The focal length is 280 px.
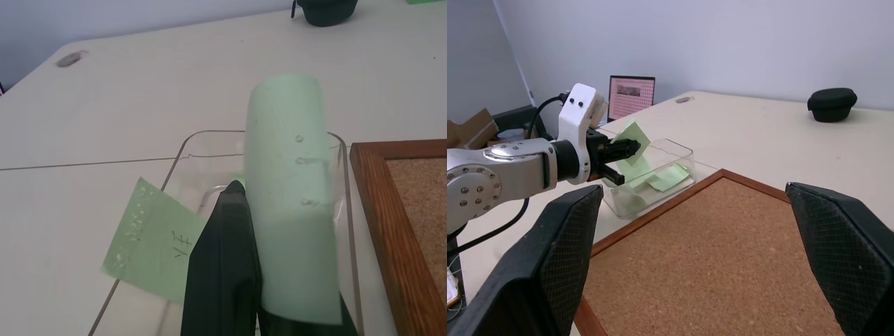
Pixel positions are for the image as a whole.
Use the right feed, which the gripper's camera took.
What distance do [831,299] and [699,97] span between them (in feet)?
2.57

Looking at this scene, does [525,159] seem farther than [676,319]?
Yes

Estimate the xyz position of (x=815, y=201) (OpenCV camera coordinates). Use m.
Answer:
(0.044, 0.010, 0.081)

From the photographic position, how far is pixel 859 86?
52.4 cm

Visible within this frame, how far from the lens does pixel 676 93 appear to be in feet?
3.02

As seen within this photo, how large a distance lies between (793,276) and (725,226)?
9.1 centimetres

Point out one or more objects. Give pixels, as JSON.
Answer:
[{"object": "clear box", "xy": [680, 150]}]

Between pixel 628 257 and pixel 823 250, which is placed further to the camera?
pixel 628 257

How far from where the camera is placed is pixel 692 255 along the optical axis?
284mm

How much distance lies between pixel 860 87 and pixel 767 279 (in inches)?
18.75

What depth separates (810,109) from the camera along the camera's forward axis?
0.51 meters

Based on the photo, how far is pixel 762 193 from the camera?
35.3cm

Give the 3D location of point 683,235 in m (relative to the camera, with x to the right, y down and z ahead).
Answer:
(0.017, 0.077, 0.312)

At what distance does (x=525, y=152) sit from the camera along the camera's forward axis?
267mm

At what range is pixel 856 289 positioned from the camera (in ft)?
0.21

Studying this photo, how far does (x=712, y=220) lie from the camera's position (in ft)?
1.07

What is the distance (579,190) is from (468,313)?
0.04m

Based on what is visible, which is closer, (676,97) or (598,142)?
(598,142)
